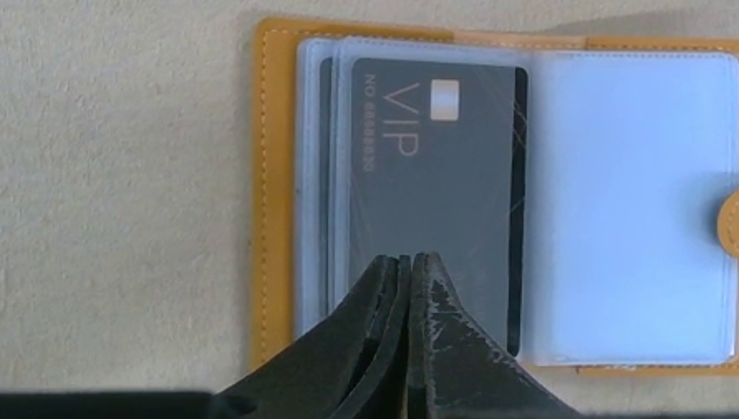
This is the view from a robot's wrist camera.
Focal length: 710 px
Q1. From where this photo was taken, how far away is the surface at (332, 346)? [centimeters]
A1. Roughly 9.4 cm.

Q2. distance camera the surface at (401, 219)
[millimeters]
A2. I'd estimate 190 mm.

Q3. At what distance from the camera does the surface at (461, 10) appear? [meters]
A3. Depth: 0.204 m.

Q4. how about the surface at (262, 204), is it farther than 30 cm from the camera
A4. nope

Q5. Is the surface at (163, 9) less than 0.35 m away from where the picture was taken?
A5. yep

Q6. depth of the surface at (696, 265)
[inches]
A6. Looks like 8.0 in.

